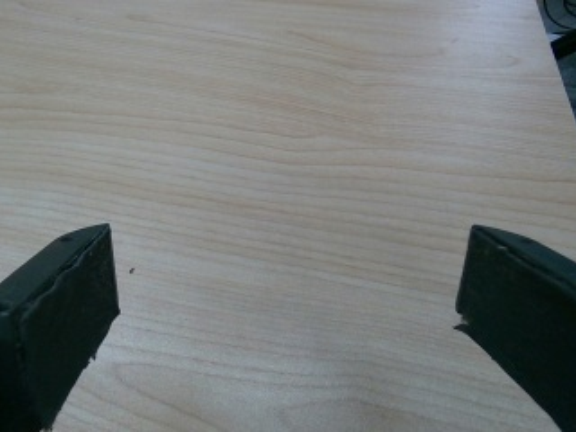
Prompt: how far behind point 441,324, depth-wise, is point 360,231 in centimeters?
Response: My estimate is 2 cm.

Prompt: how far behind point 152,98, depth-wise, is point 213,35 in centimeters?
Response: My estimate is 4 cm.

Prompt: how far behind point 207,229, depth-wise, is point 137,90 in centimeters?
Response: My estimate is 5 cm.

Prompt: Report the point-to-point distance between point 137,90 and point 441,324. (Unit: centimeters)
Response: Close to 19 cm.

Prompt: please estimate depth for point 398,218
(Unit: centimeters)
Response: Point 398,218 sits about 17 cm away.

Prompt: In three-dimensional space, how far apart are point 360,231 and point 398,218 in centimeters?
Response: It comes to 2 cm.

